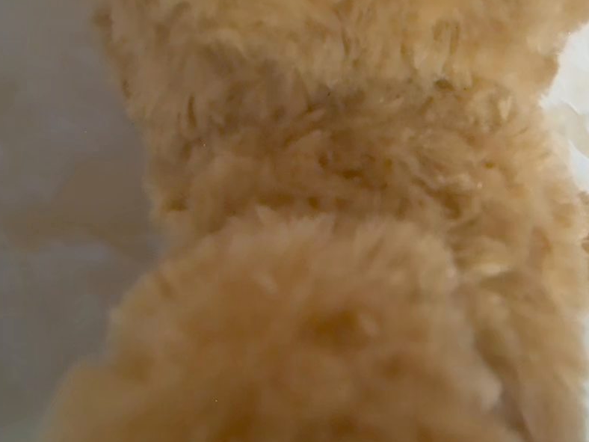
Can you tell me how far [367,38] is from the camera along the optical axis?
0.233ft

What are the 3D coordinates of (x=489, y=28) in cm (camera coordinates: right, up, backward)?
(3.0, 2.8, -7.1)

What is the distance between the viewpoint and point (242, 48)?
72 mm

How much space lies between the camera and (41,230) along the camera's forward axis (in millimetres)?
137

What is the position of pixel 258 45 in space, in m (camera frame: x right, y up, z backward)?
(-0.005, 0.024, -0.072)

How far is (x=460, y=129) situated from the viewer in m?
0.073

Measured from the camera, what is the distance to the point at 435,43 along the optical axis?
7.1 cm

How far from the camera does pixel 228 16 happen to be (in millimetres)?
71

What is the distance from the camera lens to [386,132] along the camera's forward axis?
7.3 centimetres

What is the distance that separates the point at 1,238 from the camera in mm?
133

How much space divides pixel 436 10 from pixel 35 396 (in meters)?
0.120

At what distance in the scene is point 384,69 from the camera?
7.3 centimetres

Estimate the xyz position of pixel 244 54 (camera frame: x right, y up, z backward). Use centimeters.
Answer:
(-0.7, 2.3, -7.2)
